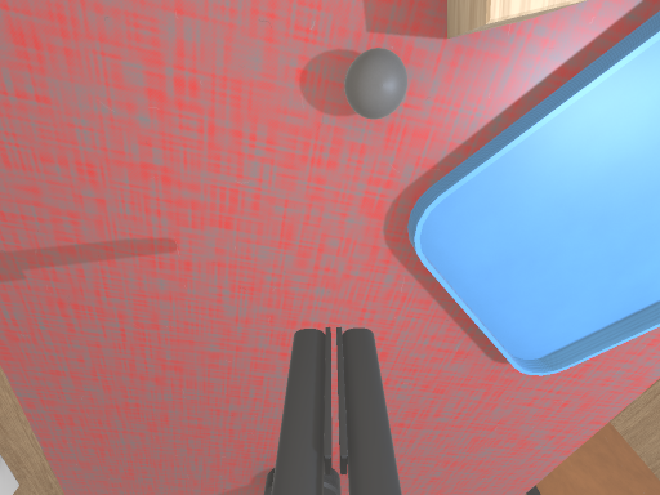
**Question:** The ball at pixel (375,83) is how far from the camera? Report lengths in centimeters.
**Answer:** 12.4 cm.

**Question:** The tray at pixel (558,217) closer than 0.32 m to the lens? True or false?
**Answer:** True.

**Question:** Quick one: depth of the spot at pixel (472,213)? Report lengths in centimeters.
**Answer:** 18.3 cm.

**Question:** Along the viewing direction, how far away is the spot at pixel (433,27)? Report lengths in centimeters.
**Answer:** 13.9 cm.

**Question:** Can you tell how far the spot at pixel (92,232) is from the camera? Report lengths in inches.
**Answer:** 7.4 in.

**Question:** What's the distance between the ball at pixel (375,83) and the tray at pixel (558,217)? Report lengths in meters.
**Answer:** 0.149 m.

